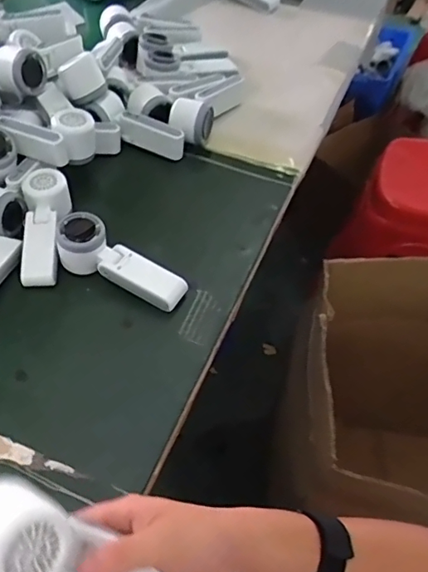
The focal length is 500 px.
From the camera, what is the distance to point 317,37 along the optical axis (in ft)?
3.28

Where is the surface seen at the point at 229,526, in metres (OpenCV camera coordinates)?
(0.012, 0.180, 0.361)

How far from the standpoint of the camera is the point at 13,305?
0.58 m

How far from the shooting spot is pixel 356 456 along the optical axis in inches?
52.84

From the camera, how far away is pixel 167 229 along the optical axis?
28.10 inches

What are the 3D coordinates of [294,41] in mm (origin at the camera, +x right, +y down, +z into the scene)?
(142, -436, 998)

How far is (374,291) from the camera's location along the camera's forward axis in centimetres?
100.3

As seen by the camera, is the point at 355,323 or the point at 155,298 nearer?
the point at 155,298

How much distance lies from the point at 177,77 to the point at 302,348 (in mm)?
500

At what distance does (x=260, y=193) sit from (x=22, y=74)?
369 millimetres

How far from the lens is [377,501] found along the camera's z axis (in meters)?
0.66

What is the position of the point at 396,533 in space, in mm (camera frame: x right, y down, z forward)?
(146, 199, 399)

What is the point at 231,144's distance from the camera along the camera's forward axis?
855 millimetres

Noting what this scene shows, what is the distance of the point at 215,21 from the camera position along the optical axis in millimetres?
1074

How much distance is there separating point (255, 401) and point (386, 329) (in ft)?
1.46

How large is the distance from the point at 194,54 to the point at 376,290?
54.2 centimetres

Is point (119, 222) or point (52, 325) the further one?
point (119, 222)

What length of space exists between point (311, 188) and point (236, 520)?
1294 mm

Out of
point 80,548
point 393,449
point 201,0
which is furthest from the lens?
point 393,449

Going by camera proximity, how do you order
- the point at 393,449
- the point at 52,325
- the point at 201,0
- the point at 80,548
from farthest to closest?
1. the point at 393,449
2. the point at 201,0
3. the point at 52,325
4. the point at 80,548

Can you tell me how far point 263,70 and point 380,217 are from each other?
0.42 m

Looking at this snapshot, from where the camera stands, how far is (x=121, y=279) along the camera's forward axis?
589 mm
